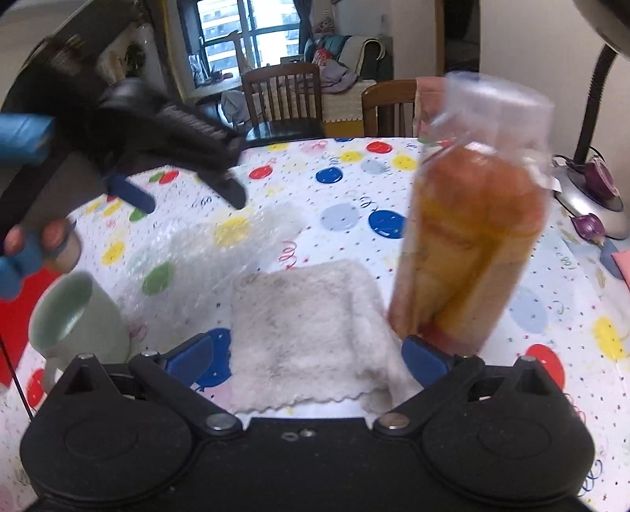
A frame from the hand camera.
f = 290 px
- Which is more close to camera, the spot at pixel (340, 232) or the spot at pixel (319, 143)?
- The spot at pixel (340, 232).
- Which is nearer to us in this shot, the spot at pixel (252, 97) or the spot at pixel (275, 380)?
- The spot at pixel (275, 380).
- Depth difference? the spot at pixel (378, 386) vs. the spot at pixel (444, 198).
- 0.084 meters.
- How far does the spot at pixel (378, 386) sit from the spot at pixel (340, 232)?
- 0.170 meters.
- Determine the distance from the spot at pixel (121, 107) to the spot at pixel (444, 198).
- 0.147 meters.
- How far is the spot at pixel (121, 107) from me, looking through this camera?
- 0.100 meters.
